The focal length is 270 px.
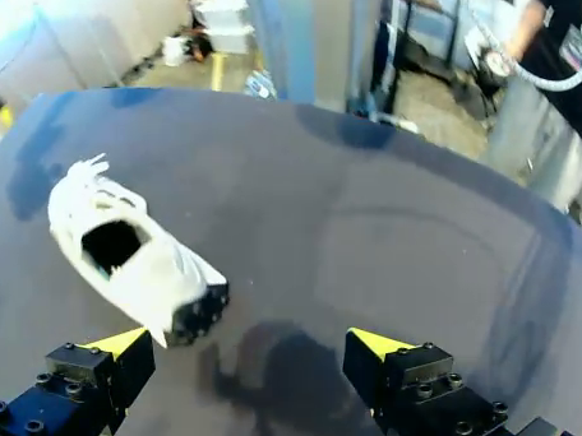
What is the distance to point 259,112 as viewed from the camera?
388 mm

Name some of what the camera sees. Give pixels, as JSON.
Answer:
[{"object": "sneaker", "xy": [135, 260]}]

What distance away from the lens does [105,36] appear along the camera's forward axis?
1.480 metres

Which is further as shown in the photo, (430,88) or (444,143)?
(430,88)

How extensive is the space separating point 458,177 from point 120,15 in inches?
105.26

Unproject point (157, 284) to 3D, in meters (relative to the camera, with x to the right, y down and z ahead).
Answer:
(-0.088, 0.045, 0.161)

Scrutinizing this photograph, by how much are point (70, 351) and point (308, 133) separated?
1.169 feet

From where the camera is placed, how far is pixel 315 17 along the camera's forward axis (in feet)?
1.576

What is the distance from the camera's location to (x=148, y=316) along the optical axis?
0.162 meters

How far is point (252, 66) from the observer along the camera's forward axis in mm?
1875

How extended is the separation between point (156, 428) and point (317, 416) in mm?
155

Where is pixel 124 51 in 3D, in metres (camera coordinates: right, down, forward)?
(-1.433, -1.565, 1.764)

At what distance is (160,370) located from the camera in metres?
0.209

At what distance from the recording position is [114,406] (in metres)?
0.057

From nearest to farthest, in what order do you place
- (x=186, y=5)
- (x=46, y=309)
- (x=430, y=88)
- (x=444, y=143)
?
(x=46, y=309) → (x=444, y=143) → (x=430, y=88) → (x=186, y=5)

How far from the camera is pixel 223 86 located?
68.73 inches

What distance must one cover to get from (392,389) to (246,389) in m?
0.188

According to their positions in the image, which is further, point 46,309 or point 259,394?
point 46,309
